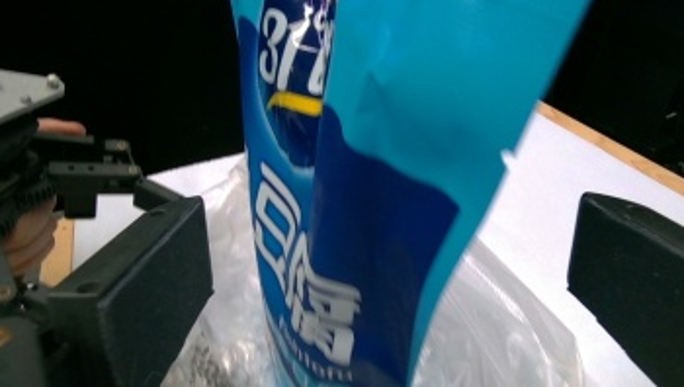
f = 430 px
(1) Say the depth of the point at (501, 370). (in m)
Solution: 0.252
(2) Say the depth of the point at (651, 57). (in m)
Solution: 1.351
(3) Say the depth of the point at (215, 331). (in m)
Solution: 0.276
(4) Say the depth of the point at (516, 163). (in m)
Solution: 0.422
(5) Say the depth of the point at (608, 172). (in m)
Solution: 0.404
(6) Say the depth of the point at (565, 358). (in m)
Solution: 0.259
